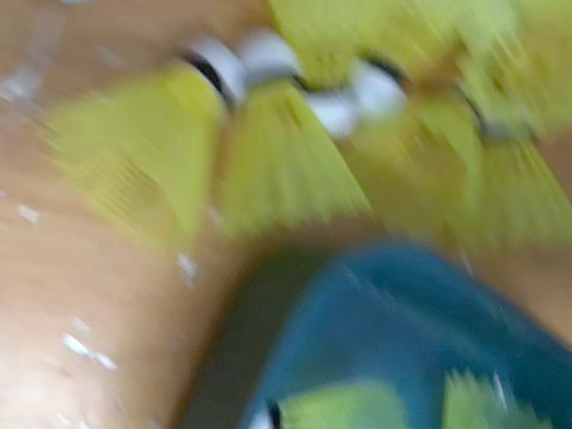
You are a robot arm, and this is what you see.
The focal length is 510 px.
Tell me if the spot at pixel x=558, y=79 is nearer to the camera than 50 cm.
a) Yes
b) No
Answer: a
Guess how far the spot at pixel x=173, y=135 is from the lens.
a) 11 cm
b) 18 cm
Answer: b
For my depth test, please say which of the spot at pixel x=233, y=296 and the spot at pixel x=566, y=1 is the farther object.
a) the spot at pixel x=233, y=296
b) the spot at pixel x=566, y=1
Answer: b
